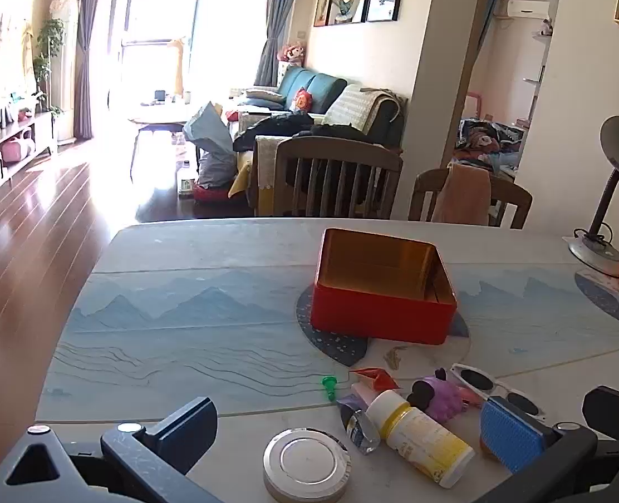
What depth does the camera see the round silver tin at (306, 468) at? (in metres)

0.313 metres

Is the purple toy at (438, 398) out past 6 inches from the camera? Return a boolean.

True

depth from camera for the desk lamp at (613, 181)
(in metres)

0.798 metres

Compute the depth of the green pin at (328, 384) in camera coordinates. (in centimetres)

42.6 centimetres

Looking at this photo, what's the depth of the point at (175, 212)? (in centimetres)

269.5 centimetres

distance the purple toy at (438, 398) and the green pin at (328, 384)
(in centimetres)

11.8 centimetres

